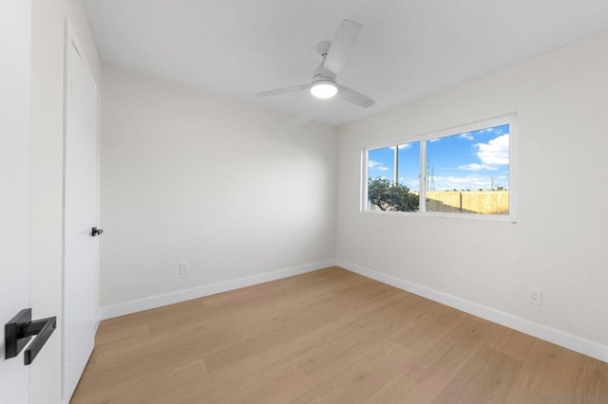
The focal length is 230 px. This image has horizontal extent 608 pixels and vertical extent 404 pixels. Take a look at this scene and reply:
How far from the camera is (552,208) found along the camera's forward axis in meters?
1.96

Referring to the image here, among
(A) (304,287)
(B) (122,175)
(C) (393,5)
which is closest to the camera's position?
(C) (393,5)

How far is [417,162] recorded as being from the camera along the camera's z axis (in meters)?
3.03

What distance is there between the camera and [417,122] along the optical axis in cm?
289

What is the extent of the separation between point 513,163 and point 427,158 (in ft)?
2.86

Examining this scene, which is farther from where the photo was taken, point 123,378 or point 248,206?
point 248,206

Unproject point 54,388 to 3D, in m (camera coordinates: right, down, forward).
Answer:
(-1.21, 0.91, 1.12)

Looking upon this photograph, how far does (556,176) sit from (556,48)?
1.06 metres

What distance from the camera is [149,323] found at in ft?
7.11

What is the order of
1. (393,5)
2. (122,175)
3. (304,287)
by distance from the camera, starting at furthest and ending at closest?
(304,287)
(122,175)
(393,5)

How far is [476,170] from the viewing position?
252 cm

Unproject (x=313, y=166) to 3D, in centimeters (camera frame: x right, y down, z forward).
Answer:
(16, -58, 376)

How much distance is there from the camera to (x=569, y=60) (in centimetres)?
188

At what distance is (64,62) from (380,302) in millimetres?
3191

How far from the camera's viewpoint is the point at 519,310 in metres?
2.11

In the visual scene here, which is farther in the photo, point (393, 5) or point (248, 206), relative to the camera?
point (248, 206)

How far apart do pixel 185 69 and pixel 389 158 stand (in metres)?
2.75

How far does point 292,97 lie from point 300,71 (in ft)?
1.98

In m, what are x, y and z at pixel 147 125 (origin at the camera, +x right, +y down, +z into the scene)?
(-1.63, -0.80, 2.41)

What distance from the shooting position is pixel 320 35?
1783 mm

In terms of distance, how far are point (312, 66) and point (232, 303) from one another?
262cm

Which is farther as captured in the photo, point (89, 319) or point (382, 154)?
point (382, 154)

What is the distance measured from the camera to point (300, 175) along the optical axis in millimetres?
3600
